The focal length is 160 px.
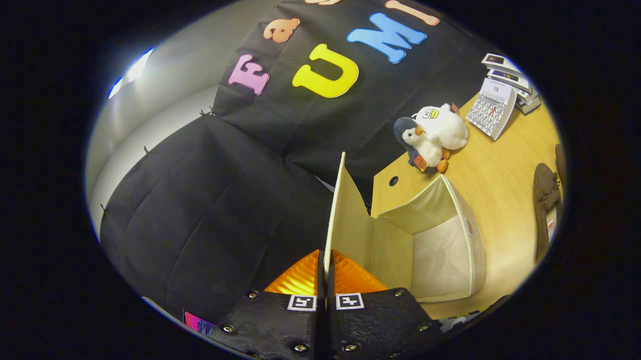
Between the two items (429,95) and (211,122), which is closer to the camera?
(429,95)

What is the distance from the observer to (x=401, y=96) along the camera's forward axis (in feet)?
2.00

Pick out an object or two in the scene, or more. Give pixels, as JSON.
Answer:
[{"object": "storage box lid", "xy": [345, 215]}, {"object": "table", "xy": [496, 169]}, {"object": "light storage box", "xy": [472, 234]}]

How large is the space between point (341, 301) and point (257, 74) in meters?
1.08

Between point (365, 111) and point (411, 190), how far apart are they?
0.49 meters

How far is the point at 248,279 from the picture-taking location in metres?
0.60

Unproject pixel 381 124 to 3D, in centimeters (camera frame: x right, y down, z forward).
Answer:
(28.6, -36.2, 75.1)

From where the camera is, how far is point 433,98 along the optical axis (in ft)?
1.79

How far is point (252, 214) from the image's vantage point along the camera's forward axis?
0.78 meters

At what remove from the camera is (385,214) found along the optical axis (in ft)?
1.15

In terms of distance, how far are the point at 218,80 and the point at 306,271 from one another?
128.9 cm

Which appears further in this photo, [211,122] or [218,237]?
[211,122]

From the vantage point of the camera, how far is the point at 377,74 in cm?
56.1

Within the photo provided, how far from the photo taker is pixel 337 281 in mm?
92

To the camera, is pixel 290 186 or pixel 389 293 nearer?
pixel 389 293

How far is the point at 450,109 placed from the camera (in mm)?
389

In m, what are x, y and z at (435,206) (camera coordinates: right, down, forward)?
(0.243, 0.050, 0.300)

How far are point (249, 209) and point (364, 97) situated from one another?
870 millimetres
